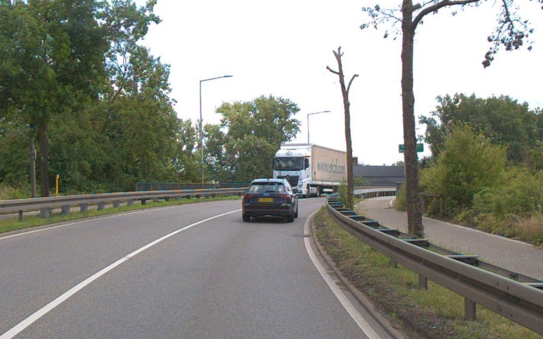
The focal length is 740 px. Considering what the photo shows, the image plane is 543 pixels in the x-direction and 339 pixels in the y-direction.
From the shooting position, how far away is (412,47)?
42.5ft

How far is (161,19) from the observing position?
25022 millimetres

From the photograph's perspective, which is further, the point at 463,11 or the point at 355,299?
the point at 463,11

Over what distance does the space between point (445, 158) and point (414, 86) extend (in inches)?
437

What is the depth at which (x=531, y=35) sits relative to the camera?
12.8 metres

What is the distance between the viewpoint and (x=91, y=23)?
2458 cm

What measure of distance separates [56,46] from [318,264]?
45.9ft

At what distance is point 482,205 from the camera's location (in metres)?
20.5

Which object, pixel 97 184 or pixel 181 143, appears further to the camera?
pixel 181 143

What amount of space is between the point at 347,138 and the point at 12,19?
11.4 m

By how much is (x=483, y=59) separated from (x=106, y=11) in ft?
50.6

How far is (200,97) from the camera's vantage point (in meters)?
55.7

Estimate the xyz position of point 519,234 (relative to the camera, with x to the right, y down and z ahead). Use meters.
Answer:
(5.45, 1.37, 16.64)

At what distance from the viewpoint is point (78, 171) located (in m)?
37.1

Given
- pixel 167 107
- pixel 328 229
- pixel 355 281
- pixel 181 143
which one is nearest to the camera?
pixel 355 281

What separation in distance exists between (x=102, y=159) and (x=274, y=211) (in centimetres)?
1771

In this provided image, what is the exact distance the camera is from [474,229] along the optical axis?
19.1 meters

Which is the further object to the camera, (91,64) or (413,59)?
(91,64)

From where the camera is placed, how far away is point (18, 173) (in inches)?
1419

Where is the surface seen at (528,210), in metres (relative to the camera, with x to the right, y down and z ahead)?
(5.93, 0.92, 17.55)

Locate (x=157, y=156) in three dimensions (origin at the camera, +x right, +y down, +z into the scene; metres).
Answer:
(-7.19, -0.79, 45.85)

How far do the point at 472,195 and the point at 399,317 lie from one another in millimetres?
15468

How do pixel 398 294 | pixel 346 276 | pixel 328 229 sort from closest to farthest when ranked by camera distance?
pixel 398 294 → pixel 346 276 → pixel 328 229
